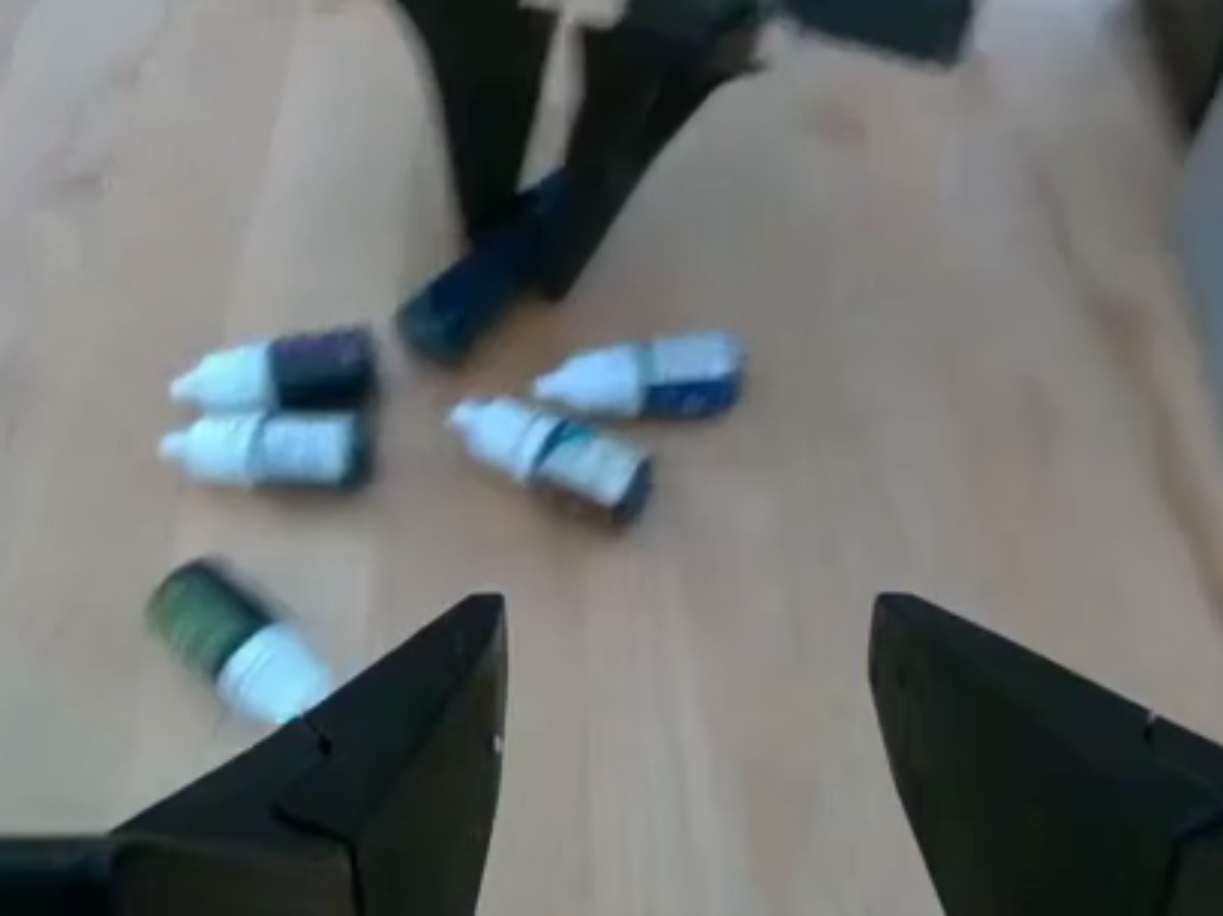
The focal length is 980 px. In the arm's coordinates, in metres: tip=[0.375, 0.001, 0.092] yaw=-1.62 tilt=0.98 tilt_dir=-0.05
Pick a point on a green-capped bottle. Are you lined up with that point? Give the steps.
Green-capped bottle: at (232, 644)
Going straight down, the gripper lands at: (653, 852)
Gap right in the image: about -0.084 m
Gap up in the image: about 0.035 m
Image right, in the arm's axes = (cos(yaw), sin(yaw)) = (cos(-1.62), sin(-1.62)) = (-0.049, -0.999)
Image up, in the arm's axes = (-sin(yaw), cos(yaw)) = (0.999, -0.049)
Move = gap right * image right + gap up * image up = -0.084 * (-0.049, -0.999) + 0.035 * (0.999, -0.049) = (0.039, 0.082) m
New position = tip + move = (0.375, 0.001) + (0.039, 0.082) = (0.414, 0.083) m
Length of the move = sqrt(0.039^2 + 0.082^2) = 0.091 m
Lined up (within 0.02 m)? 0.091 >= 0.02, so no
